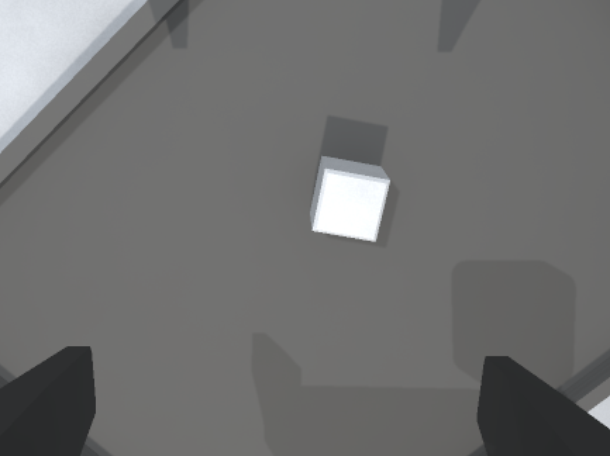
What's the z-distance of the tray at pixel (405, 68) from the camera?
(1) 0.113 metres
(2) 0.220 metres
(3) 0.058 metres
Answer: (2) 0.220 metres
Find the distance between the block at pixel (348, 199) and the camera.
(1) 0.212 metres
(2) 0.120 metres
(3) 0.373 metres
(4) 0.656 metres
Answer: (1) 0.212 metres
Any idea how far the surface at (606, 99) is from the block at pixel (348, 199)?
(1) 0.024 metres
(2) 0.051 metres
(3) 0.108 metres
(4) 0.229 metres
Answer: (3) 0.108 metres
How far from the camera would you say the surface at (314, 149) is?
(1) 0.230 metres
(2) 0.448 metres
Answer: (1) 0.230 metres
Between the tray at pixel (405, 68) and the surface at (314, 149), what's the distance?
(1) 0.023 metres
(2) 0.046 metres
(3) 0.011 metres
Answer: (2) 0.046 metres
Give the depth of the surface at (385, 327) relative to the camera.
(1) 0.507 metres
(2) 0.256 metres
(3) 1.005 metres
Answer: (2) 0.256 metres
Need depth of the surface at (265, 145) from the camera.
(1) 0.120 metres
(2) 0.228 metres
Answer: (2) 0.228 metres
